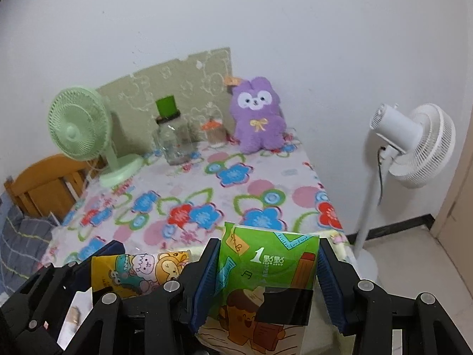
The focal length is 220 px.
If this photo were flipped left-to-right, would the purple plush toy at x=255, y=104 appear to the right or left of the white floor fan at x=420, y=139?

right

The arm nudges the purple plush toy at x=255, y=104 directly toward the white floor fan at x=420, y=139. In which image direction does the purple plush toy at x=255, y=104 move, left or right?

right

